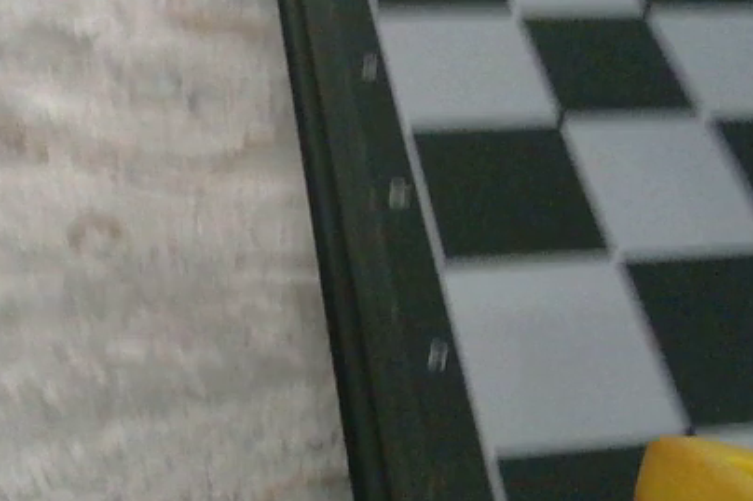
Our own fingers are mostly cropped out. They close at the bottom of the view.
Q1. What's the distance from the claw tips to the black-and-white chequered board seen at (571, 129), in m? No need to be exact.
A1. 0.13

